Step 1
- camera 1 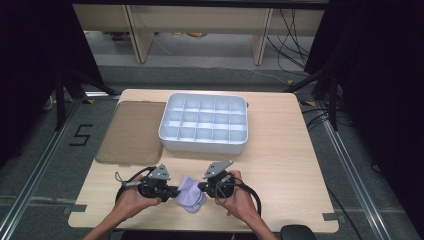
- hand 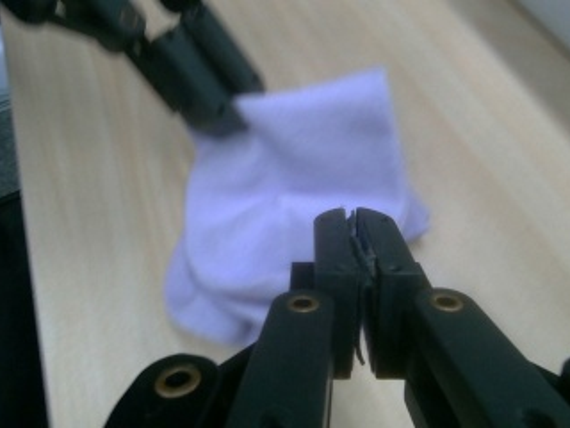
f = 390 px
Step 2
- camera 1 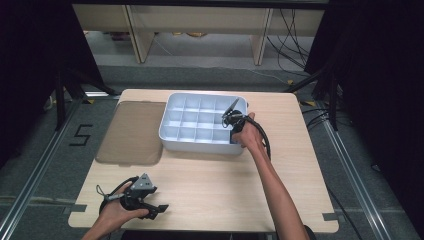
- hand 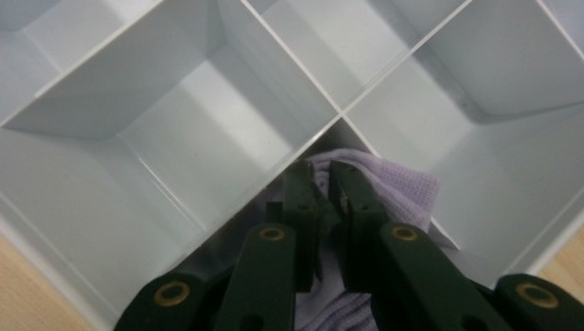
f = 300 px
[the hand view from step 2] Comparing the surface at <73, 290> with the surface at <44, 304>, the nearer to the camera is the surface at <73, 290>.
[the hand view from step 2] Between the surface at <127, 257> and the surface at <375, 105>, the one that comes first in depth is the surface at <127, 257>.
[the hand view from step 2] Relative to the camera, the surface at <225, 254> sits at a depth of 12.3 centimetres.
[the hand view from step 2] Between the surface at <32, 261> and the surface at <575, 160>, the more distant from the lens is the surface at <575, 160>.
